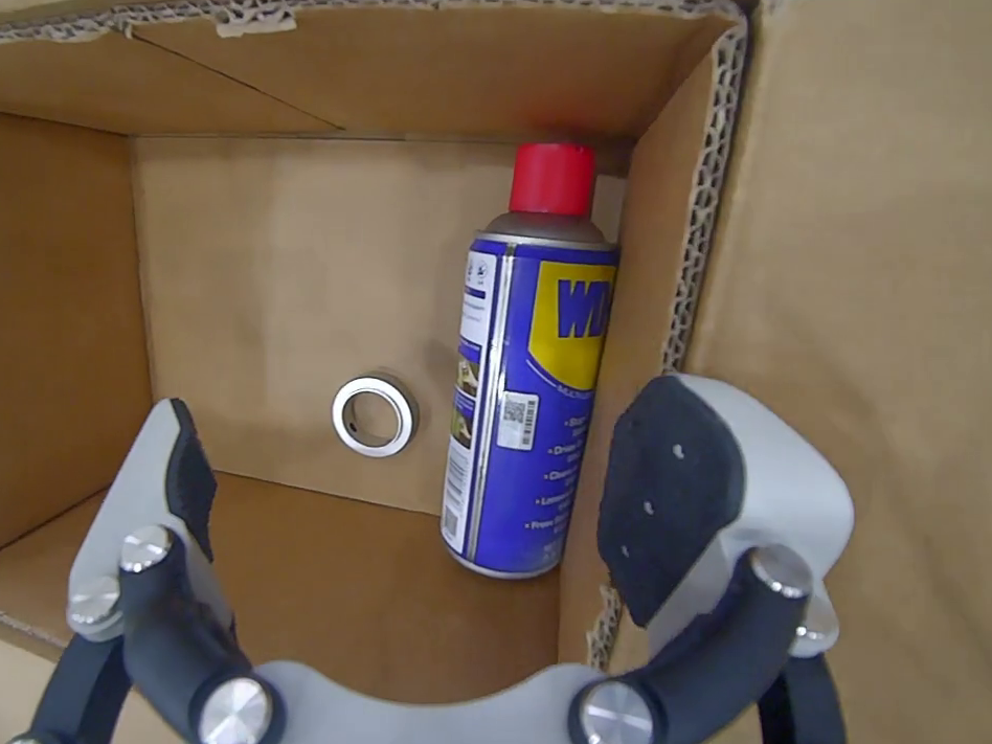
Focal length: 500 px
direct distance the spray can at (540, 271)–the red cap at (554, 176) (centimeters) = 4.2
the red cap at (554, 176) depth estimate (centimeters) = 20.2
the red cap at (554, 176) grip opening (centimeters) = 3.3
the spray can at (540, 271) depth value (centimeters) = 19.7
